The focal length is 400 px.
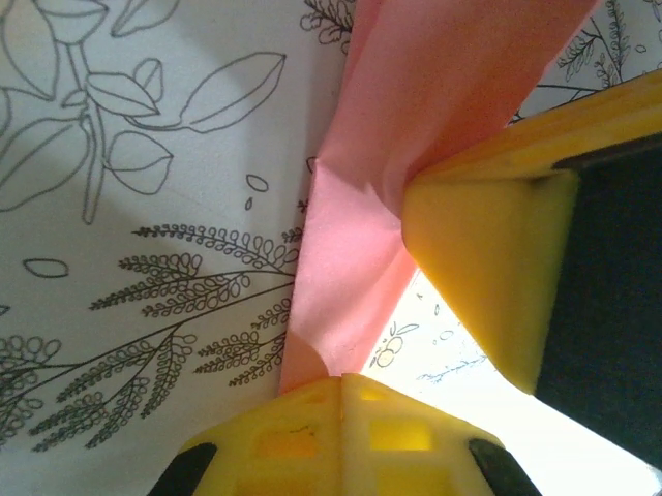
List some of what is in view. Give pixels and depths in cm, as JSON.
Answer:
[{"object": "sheet", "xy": [362, 185], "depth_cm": 8.1}]

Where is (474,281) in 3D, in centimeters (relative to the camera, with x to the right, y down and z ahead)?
(2.3, 0.5, 6.5)

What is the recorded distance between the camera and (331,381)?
3.39 inches

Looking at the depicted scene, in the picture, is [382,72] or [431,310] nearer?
[382,72]

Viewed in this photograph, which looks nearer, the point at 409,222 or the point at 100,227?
the point at 100,227

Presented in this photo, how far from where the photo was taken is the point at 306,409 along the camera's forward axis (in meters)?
0.07

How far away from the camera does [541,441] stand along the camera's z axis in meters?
0.16

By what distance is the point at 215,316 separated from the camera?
75 millimetres

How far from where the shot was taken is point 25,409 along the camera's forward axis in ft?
0.21

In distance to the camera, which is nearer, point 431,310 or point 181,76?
point 181,76

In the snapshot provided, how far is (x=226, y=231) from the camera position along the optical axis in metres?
0.07

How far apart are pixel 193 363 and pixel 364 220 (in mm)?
43

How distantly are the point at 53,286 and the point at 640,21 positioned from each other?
6.30 inches

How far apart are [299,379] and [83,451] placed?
41mm

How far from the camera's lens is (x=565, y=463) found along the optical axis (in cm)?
17.7

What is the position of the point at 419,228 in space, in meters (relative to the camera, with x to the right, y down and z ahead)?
(0.016, -0.004, 0.078)

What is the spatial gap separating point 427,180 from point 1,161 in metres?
0.07

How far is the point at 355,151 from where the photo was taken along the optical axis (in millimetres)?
79
